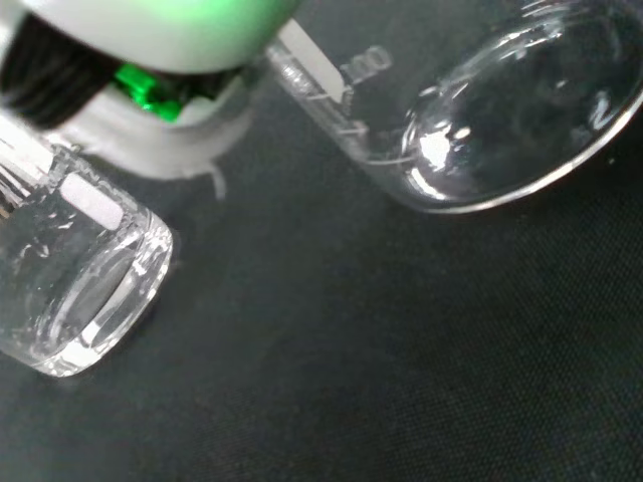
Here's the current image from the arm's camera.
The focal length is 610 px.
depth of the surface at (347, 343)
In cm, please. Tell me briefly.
About 12.4cm from the camera.
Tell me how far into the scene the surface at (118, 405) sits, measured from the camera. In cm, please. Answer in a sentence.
That's 17.1cm.
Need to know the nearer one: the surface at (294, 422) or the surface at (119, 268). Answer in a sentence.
It looks like the surface at (294, 422) is nearer.
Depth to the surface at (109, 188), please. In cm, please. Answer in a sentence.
The depth is 20.1cm.
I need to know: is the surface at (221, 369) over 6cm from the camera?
Yes
